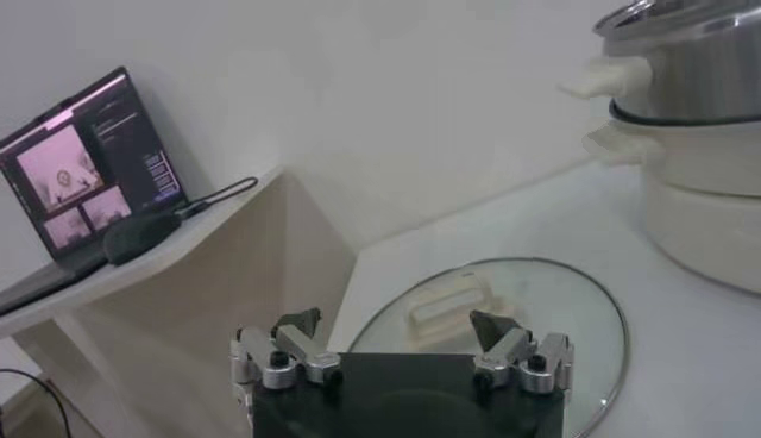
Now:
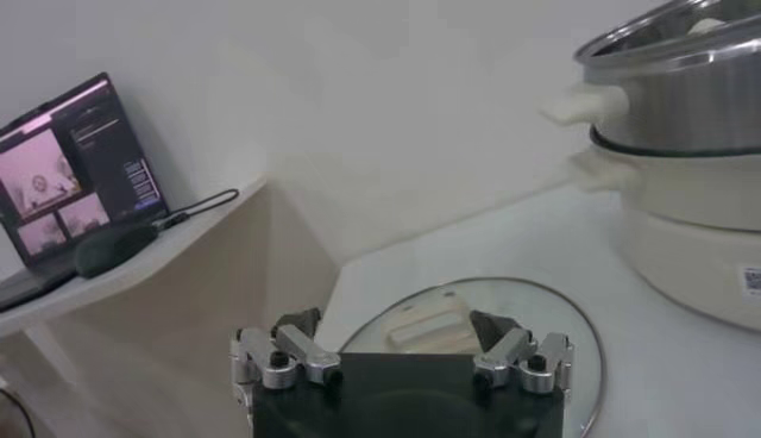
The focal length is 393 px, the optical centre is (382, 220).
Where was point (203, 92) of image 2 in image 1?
[219, 83]
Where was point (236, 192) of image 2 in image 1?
[254, 180]
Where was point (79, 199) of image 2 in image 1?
[101, 192]
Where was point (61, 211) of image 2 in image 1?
[84, 204]
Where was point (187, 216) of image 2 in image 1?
[207, 204]
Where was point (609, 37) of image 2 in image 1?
[629, 10]
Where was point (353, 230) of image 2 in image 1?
[369, 216]
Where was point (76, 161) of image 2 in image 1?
[98, 155]
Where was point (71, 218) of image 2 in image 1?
[95, 211]
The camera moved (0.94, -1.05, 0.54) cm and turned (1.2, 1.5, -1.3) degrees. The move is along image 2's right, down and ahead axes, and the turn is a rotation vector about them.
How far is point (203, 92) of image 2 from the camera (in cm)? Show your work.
Match in image 1: (219, 83)
Lens distortion: small
Corrected for the turn = (219, 83) rotated by (-1.2, -1.5, 1.3) degrees = (211, 87)
Parallax in x = 211 - 203 = 8 px, too small to triangulate
Estimated depth: about 64.5 cm
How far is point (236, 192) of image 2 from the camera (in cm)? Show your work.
Match in image 1: (254, 180)
Lens distortion: small
Corrected for the turn = (254, 180) rotated by (-1.2, -1.5, 1.3) degrees = (244, 185)
Parallax in x = 244 - 236 = 8 px, too small to triangulate
Estimated depth: about 55.8 cm
